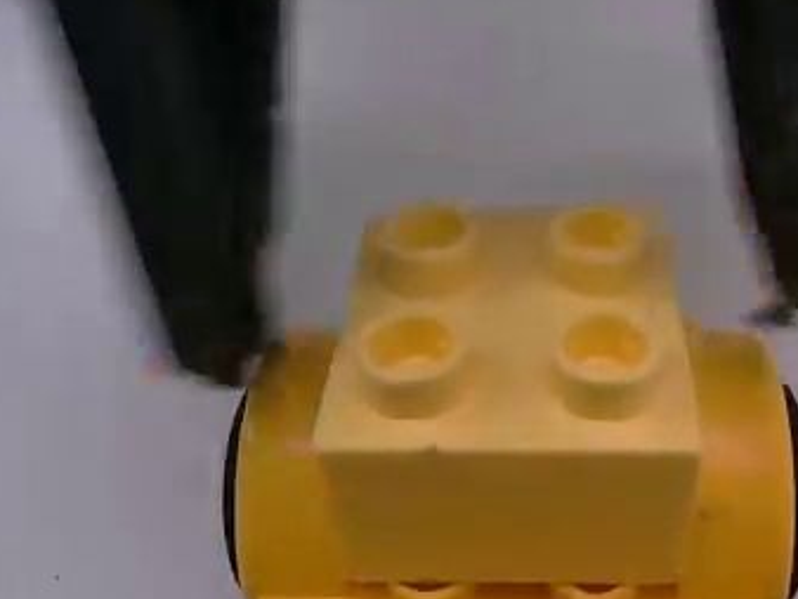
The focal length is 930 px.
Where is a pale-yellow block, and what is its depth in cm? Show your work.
Pixel: (508, 430)
Edge pixels: (324, 396), (695, 396)
Size in the image = 695 − 324 = 371 px
Physical size ≈ 3.2 cm
Depth = focal length × physical size ÷ size in the image = 930 × 3.2 ÷ 371 = 8.0 cm
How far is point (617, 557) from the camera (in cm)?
8.5
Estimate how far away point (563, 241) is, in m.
0.091
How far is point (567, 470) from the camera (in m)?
0.078
